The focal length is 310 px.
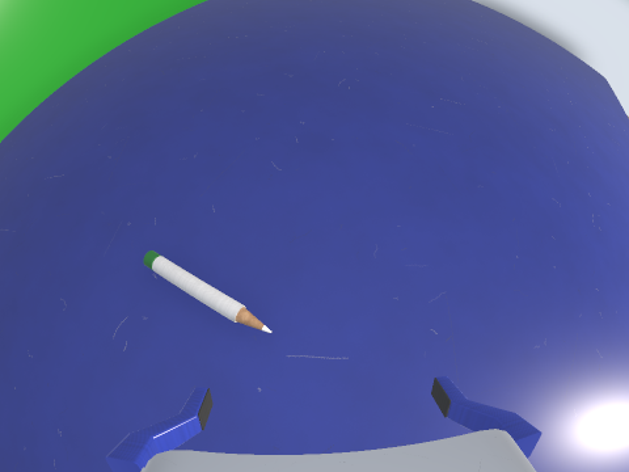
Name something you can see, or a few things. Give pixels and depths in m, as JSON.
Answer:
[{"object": "marker", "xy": [202, 291], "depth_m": 0.179}]

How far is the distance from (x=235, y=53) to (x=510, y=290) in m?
0.425

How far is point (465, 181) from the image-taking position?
25.7cm

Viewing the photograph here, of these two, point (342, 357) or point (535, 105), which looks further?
point (535, 105)

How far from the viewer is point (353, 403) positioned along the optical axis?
160mm

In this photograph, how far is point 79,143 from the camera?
277 mm

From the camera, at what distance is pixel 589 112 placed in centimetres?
40.9

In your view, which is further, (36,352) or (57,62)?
(57,62)

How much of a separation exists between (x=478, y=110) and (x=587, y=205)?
0.568ft

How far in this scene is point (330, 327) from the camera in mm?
184

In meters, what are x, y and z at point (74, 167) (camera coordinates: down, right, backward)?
(-0.084, -0.254, -0.256)

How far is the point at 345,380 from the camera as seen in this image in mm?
167

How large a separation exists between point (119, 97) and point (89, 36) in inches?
9.78

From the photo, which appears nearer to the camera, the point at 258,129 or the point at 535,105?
the point at 258,129

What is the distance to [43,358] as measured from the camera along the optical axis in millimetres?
155

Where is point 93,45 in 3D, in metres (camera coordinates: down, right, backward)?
(-0.373, -0.394, -0.396)

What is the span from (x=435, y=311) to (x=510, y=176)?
0.180 m

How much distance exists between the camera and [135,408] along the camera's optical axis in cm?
14.7
